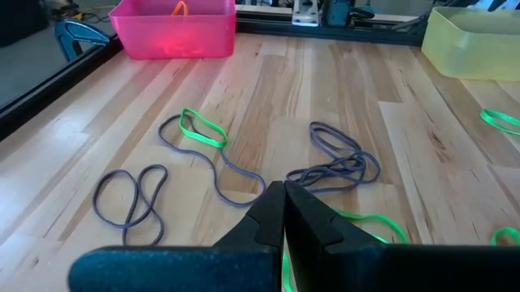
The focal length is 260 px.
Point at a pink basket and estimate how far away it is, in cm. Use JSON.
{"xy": [159, 36], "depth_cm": 39.0}
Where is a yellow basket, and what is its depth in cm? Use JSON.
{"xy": [472, 37], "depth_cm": 34.5}
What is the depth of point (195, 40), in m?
0.40
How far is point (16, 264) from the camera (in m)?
0.18
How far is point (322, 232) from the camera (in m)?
0.06
